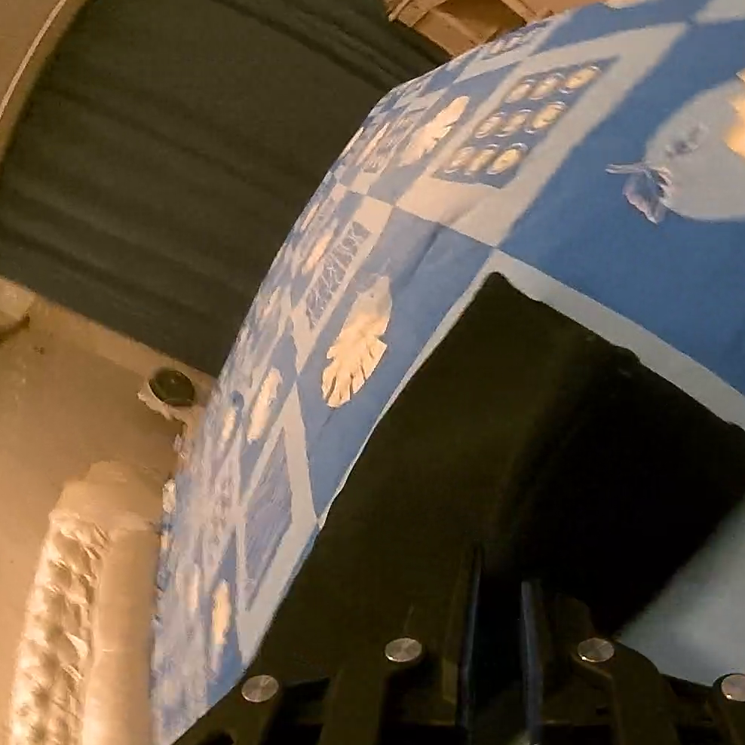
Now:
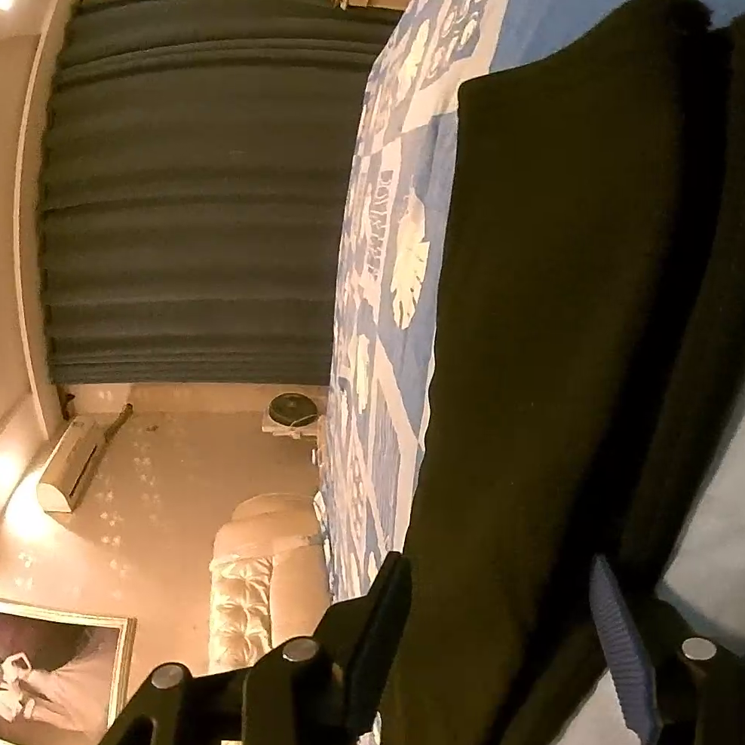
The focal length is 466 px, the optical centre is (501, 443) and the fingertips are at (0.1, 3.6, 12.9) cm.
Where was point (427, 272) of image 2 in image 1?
[374, 375]
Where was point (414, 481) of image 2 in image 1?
[302, 554]
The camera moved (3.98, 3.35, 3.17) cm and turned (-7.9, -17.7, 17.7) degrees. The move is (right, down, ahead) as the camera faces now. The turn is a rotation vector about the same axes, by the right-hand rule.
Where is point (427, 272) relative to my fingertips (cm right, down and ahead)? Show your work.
In image 1: (374, 375)
Lens distortion: small
Without the rotation = (374, 375) rotated by (7.9, 17.7, -17.7) degrees = (494, 332)
Shift in x = 494 - 427 = 67 px
Pixels from centre = 494 - 501 = -7 px
Depth = (focal length * move right - pixels from centre * move ahead) / shift = (466 * 3.98 - (-7) * 3.17) / 67 = (1854.68 - (-22.19)) / 67 = 1876.87 / 67 = 28.0 cm
Right of the camera: about -4.7 cm
Down from the camera: about -10.8 cm
From the fingertips = (right, down, depth) - fingertips = (-4.7, -10.8, 28.0) - (0.1, 3.6, 12.9) = (-4.8, -14.4, 15.1) cm
Between the fingers? no
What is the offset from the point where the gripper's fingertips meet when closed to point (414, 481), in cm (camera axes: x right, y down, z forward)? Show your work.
In image 1: (302, 554)
Lens distortion: too large to triangulate
Depth: about 31.4 cm
Right of the camera = (x - centre x) * depth / focal length = (414 - 501) * 31.4 / 466 = -5.9 cm
Down from the camera = (y - centre y) * depth / focal length = (481 - 443) * 31.4 / 466 = 2.6 cm
From the fingertips = (right, down, depth) - fingertips = (-5.9, 2.6, 31.4) - (0.1, 3.6, 12.9) = (-6.0, -1.0, 18.5) cm
Between the fingers? no
